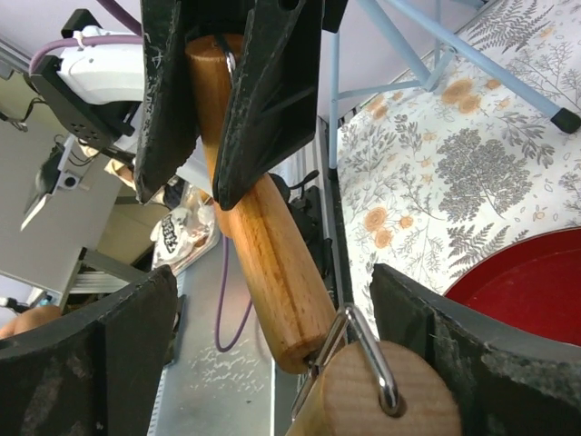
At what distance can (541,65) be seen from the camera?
1.622 ft

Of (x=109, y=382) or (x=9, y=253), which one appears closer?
(x=109, y=382)

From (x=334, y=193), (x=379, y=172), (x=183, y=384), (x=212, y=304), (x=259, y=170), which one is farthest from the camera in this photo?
(x=212, y=304)

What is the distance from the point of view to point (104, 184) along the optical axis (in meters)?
2.534

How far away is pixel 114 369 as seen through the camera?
9.1 cm

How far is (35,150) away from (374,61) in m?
2.214

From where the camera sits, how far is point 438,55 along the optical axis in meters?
0.628

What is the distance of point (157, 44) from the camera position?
0.151m

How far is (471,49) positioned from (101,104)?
0.409m

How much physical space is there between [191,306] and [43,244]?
169.2 centimetres

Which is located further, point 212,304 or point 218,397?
point 212,304

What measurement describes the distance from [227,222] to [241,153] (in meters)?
0.028

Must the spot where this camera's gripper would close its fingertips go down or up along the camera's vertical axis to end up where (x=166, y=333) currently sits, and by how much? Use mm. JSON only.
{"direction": "down", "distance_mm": 20}

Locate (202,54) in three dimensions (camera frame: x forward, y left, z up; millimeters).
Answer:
(157, 35, 66)

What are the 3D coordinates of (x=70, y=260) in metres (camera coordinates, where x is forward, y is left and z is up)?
(2.202, 1.269, -0.243)

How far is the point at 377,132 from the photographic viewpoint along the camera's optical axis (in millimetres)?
674

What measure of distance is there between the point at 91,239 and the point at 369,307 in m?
2.252

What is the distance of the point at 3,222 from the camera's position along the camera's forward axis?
1.991m

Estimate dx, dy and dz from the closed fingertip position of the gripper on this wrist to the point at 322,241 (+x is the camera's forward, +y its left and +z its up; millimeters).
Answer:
(484, -57, -17)

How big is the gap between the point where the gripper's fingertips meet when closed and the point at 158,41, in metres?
0.100

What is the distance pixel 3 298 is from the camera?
2620 millimetres

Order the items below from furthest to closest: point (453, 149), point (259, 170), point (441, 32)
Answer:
point (453, 149), point (441, 32), point (259, 170)

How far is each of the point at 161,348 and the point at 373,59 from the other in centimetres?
76.0

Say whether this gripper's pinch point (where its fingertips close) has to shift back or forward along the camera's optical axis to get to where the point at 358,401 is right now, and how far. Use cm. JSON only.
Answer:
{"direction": "back", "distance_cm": 7.4}

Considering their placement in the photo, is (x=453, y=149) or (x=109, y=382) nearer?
(x=109, y=382)

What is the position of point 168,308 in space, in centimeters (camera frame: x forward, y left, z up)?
(13.3, 4.2, -3.1)

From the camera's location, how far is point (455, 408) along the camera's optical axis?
0.079 metres
